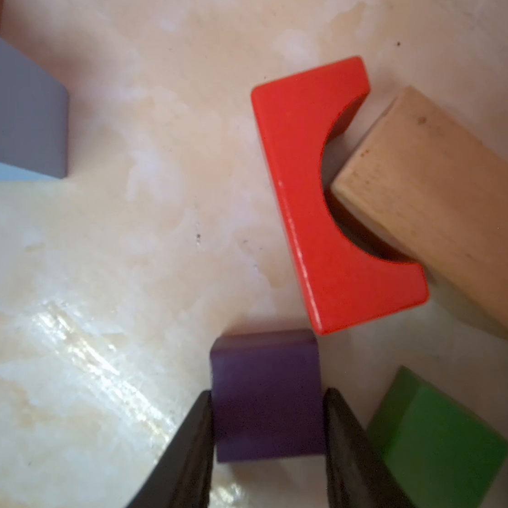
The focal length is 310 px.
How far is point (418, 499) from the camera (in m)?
0.083
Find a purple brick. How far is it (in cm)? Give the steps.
Pixel: (269, 421)
Opposite edges: (212, 400), (322, 391)
Span in the image = √((322 − 212)² + (400 − 391)²) = 110 px
Real span ≈ 3.0 cm
Distance from the camera = focal length × real span ÷ span in the image = 310 × 3.0 ÷ 110 = 8.5 cm
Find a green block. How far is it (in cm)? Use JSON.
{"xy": [442, 451], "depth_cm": 8.4}
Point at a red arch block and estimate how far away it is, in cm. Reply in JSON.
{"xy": [356, 288], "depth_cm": 7.2}
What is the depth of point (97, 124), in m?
0.102
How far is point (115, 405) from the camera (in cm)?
9.9
